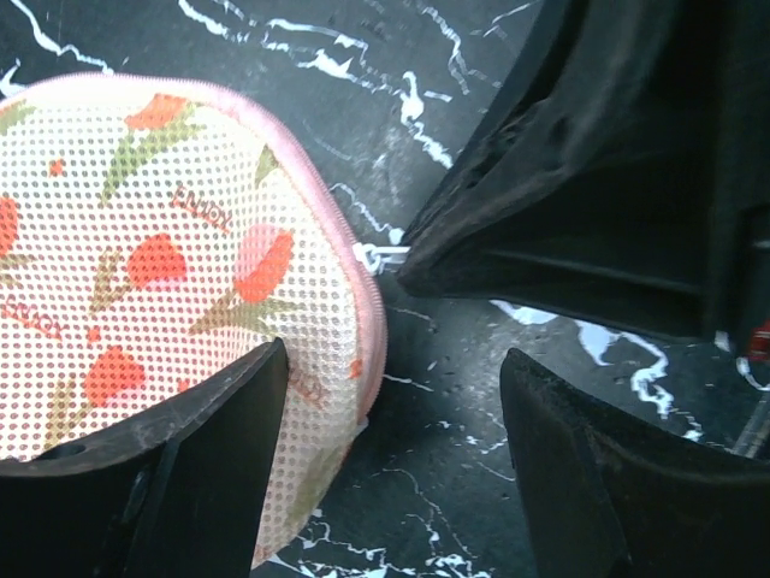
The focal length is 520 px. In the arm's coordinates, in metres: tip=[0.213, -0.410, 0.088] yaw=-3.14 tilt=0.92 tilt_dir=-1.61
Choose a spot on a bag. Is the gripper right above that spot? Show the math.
Bag: at (135, 241)
Where the gripper would land: (390, 358)
Error right in the image ~ -0.082 m
Error up in the image ~ 0.036 m
Image right, in the arm's axes = (cos(yaw), sin(yaw)) = (cos(-3.14), sin(-3.14)) = (-1.000, -0.002)
Image up, in the arm's axes = (-sin(yaw), cos(yaw)) = (0.002, -1.000)
Move = error right * image right + error up * image up = -0.082 * (-1.000, -0.002) + 0.036 * (0.002, -1.000) = (0.082, -0.036) m
Target = tip + move = (0.213, -0.410) + (0.082, -0.036) = (0.295, -0.446) m
Length of the move = sqrt(0.082**2 + (-0.036)**2) = 0.090 m
Lined up (within 0.02 m)? 0.090 >= 0.02, so no
